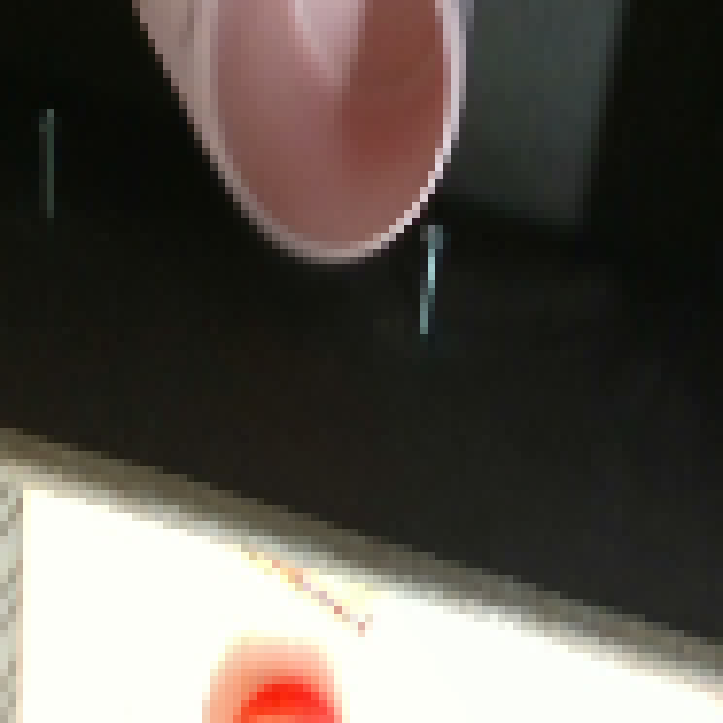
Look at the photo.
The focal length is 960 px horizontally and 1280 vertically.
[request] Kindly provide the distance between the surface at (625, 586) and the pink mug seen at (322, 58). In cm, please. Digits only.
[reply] 20.8
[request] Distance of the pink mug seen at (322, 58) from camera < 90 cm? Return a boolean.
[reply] True
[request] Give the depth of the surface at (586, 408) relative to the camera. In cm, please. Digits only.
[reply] 29.1
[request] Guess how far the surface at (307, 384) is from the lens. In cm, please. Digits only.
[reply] 27.2
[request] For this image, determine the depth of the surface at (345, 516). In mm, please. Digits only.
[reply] 233
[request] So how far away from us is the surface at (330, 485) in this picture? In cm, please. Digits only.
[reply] 24.1
